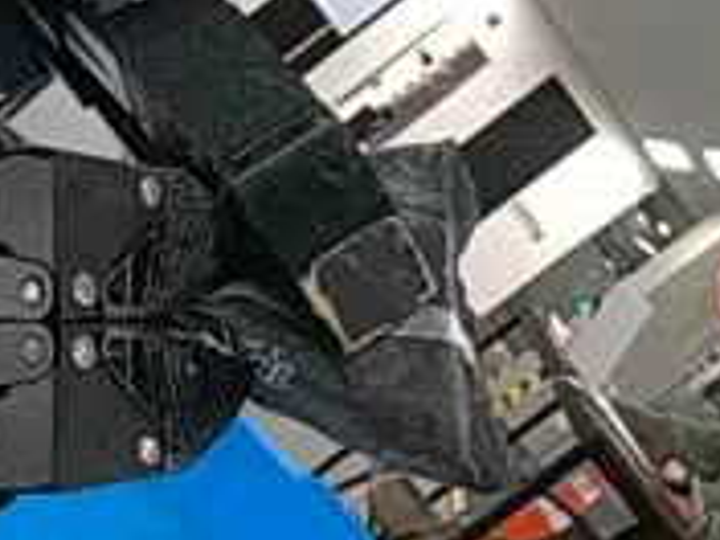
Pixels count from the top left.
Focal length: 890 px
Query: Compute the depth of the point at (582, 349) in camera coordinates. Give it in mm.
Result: Maybe 2055mm.
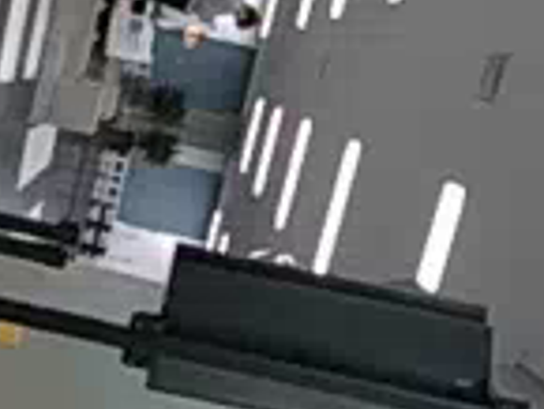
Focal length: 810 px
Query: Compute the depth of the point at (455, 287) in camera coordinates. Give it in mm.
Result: Maybe 4215mm.
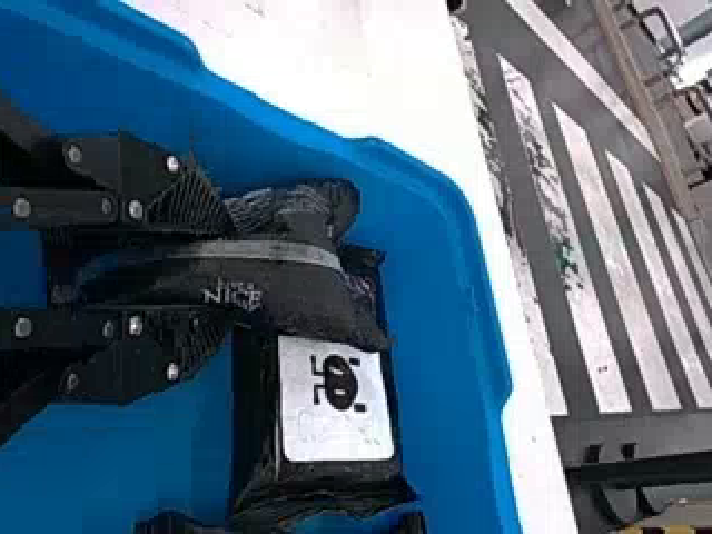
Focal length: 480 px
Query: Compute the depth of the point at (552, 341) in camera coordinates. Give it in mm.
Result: Maybe 1957mm.
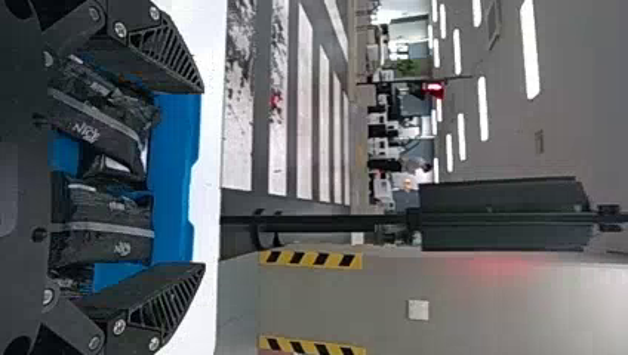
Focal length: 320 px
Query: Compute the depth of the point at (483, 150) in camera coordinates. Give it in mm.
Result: Maybe 6445mm.
